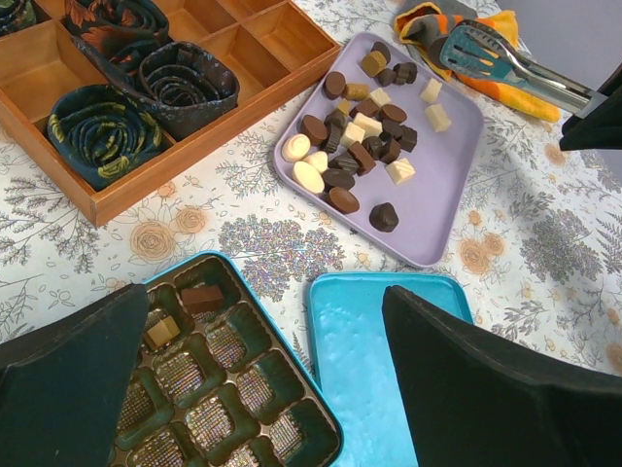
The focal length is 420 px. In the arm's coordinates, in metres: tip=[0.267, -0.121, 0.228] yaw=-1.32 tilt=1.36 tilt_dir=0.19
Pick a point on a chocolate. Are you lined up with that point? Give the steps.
Chocolate: pixel (342, 199)
Where the gripper would land if lowered straight down: (186, 377)
Error right in the picture ≈ 0.142 m
Error up in the picture ≈ 0.183 m
Picture right, in the arm's axes = (cos(yaw), sin(yaw)) = (cos(-1.32), sin(-1.32)) = (0.248, -0.969)
Picture up, in the arm's axes = (-sin(yaw), cos(yaw)) = (0.969, 0.248)
Move = error right × picture right + error up × picture up = 0.142 × (0.248, -0.969) + 0.183 × (0.969, 0.248) = (0.213, -0.092) m
Goal = tip + move = (0.267, -0.121) + (0.213, -0.092) = (0.480, -0.213) m
Length of the move = √(0.213² + (-0.092)²) = 0.232 m
Lined up (within 0.02 m)? 0.232 ≥ 0.02, so no
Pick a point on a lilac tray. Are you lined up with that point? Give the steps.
Lilac tray: pixel (425, 198)
Where the gripper would land if lowered straight down: (186, 377)
Error right in the picture ≈ 0.263 m
Error up in the picture ≈ 0.220 m
Picture right, in the arm's axes = (cos(yaw), sin(yaw)) = (cos(-1.32), sin(-1.32)) = (0.248, -0.969)
Picture up, in the arm's axes = (-sin(yaw), cos(yaw)) = (0.969, 0.248)
Move = error right × picture right + error up × picture up = 0.263 × (0.248, -0.969) + 0.220 × (0.969, 0.248) = (0.278, -0.200) m
Goal = tip + move = (0.267, -0.121) + (0.278, -0.200) = (0.545, -0.321) m
Length of the move = √(0.278² + (-0.200)²) = 0.342 m
Lined up (within 0.02 m)? 0.342 ≥ 0.02, so no
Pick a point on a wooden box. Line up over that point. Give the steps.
Wooden box: pixel (44, 73)
Where the gripper would land if lowered straight down: (186, 377)
Error right in the picture ≈ -0.165 m
Error up in the picture ≈ 0.272 m
Picture right, in the arm's axes = (cos(yaw), sin(yaw)) = (cos(-1.32), sin(-1.32)) = (0.248, -0.969)
Picture up, in the arm's axes = (-sin(yaw), cos(yaw)) = (0.969, 0.248)
Move = error right × picture right + error up × picture up = -0.165 × (0.248, -0.969) + 0.272 × (0.969, 0.248) = (0.223, 0.227) m
Goal = tip + move = (0.267, -0.121) + (0.223, 0.227) = (0.490, 0.106) m
Length of the move = √(0.223² + 0.227²) = 0.318 m
Lined up before the move (within 0.02 m)? 0.318 ≥ 0.02, so no
